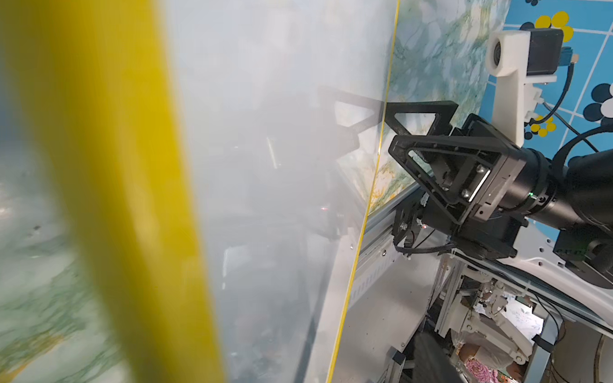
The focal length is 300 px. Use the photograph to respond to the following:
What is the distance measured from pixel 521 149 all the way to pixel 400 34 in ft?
0.499

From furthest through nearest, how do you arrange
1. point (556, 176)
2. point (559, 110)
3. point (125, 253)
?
point (559, 110) > point (556, 176) > point (125, 253)

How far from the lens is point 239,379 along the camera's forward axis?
294 mm

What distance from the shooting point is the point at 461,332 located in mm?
1352

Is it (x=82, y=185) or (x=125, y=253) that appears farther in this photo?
(x=125, y=253)

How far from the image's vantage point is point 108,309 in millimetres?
174

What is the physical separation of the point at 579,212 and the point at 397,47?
21.7 centimetres

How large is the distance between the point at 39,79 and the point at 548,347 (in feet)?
3.197

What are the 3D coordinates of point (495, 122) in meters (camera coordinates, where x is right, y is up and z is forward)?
(0.172, 0.059, 0.258)

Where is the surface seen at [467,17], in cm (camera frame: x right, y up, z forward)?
(23.2, 23.5, 40.7)

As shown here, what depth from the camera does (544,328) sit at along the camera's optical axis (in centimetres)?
70.2

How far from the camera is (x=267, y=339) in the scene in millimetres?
307

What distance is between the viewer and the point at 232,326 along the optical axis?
0.846ft

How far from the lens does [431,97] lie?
412 millimetres

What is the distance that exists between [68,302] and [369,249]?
0.340m

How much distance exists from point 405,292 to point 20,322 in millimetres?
672

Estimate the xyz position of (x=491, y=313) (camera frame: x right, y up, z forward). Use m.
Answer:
(0.802, -0.494, 1.259)

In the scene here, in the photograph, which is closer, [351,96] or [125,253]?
[125,253]

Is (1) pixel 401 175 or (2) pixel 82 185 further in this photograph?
(1) pixel 401 175

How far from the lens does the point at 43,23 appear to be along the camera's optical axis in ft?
0.377

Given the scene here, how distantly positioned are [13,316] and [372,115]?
0.276 m

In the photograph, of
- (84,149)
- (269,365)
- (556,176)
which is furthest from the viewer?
(556,176)

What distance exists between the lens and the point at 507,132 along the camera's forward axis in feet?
0.804
